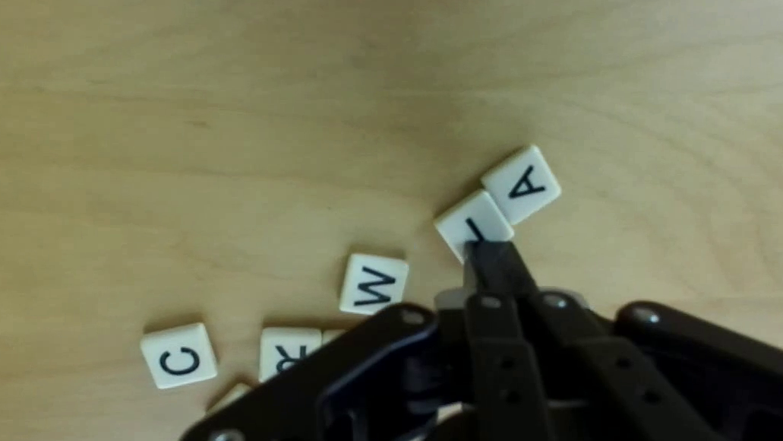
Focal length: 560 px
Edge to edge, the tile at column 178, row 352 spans 1.9 centimeters.
